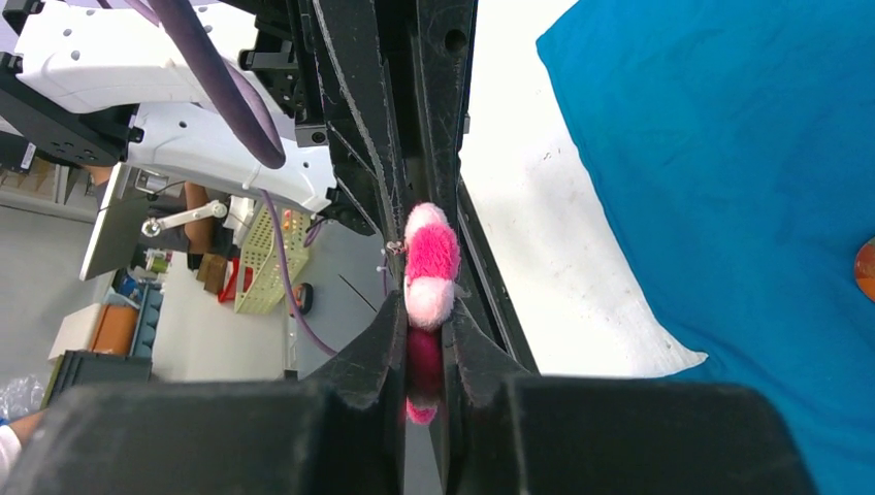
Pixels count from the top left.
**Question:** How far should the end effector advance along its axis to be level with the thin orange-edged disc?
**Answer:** 5.7 centimeters

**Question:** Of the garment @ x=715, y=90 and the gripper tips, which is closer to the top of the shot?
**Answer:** the garment @ x=715, y=90

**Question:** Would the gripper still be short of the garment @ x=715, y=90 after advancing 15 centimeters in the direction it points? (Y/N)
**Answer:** Y

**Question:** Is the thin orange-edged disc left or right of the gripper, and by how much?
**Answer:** 22.5 centimeters to the right

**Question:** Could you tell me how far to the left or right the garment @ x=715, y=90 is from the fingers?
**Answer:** 20.5 centimeters to the right

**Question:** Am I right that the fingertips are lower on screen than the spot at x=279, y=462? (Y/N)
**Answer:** N

